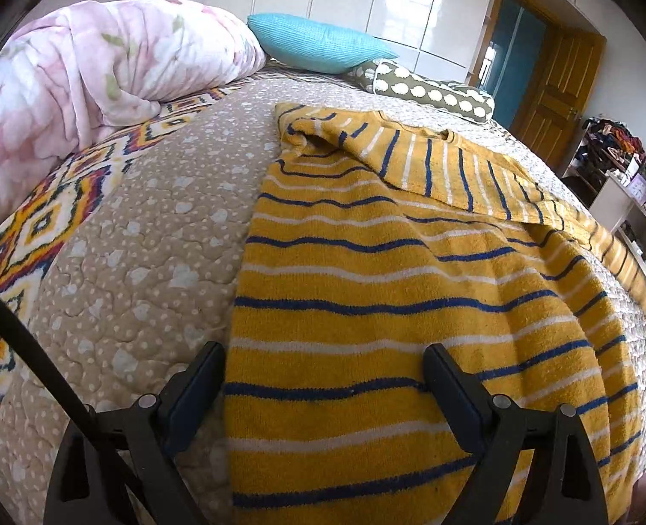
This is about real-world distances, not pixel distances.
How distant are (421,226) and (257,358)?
134 millimetres

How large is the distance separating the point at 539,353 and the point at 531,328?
16 millimetres

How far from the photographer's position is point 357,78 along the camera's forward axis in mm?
590

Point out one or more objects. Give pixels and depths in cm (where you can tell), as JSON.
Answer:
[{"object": "striped sweater", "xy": [370, 277], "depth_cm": 12.7}, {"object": "rolled duvet", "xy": [92, 71]}, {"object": "bedspread", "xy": [148, 251], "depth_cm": 13.2}]

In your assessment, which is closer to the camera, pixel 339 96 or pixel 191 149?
pixel 191 149

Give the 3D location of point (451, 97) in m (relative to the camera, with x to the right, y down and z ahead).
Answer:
(0.347, -0.454, 0.554)

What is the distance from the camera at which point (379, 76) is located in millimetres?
527

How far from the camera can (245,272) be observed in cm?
12.6

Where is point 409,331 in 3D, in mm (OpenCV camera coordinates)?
(38, 30, 108)

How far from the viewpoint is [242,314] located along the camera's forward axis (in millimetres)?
108

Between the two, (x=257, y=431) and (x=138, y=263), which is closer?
(x=257, y=431)

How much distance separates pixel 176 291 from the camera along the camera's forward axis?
0.12 metres

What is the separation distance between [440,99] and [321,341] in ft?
2.39

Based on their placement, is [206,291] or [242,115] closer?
[206,291]

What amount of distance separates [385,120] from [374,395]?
1.047ft

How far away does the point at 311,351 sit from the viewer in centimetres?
10.0

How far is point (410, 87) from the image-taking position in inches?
21.23

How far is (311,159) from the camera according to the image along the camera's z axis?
0.22 meters
